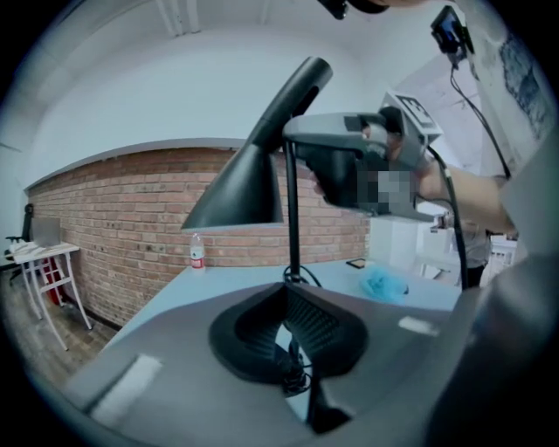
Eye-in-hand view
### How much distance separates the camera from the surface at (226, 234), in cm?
Somewhere near 68 cm.

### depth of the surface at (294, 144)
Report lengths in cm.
It's about 13 cm away.

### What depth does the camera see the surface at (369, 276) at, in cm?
About 47 cm.

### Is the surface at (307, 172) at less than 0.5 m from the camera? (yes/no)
No.

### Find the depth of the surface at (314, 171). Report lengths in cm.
It's 15 cm away.

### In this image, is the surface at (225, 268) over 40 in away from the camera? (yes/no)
No.

